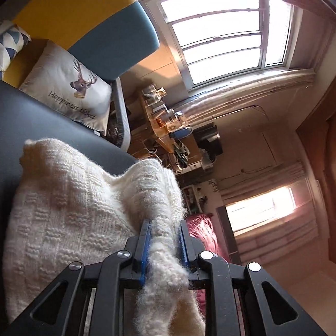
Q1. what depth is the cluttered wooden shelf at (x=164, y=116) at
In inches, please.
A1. 53.4 inches

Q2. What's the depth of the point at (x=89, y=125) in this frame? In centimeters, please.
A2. 70.1 centimeters

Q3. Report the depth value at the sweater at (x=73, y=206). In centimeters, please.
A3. 10.5 centimeters

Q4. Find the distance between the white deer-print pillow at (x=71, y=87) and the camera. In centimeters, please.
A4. 52.1 centimeters

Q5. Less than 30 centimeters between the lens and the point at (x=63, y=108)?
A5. No

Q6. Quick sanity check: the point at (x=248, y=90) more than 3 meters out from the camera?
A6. No

